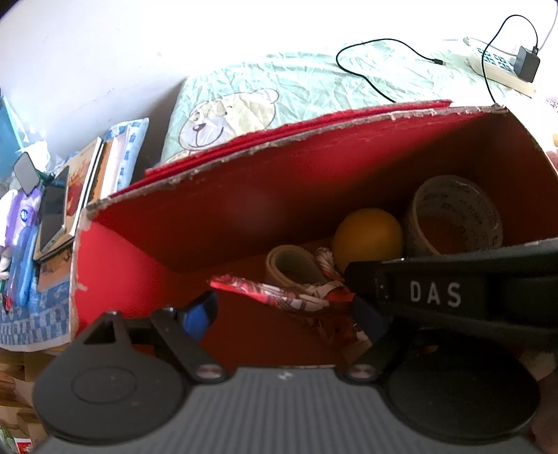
Depth of the spot at pixel (407, 168) minus depth of the spot at pixel (201, 177) in cm? Round it. -> 3 centimetres
Report the depth value at the spot at pixel (230, 301). Report lengths in cm. Round it. -> 22 centimetres
Depth to the spot at pixel (273, 116), please. Report lengths in cm. Round it. -> 32 centimetres
Depth-wise, the spot at pixel (417, 231) or the spot at pixel (219, 344): which comes first? -> the spot at pixel (417, 231)
Estimate depth: the spot at pixel (449, 213). Report lengths in cm. Round it. -> 21 centimetres
Quick check: how far is the spot at pixel (230, 301) from the spot at pixel (201, 177) in cm? Round it. -> 13 centimetres
